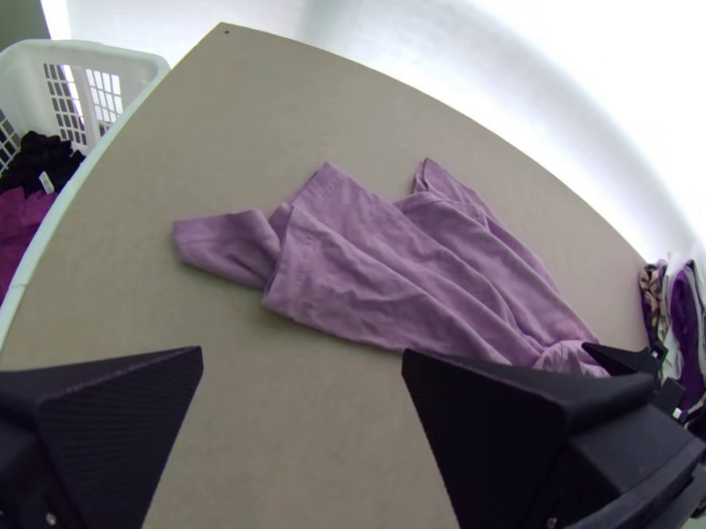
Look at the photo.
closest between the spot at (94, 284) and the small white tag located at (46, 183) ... spot at (94, 284)
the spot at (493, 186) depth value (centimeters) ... 41.9
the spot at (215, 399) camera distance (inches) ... 9.0
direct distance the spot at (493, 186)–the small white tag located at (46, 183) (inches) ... 29.3
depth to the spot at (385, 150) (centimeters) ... 37.1
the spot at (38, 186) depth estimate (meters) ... 0.407
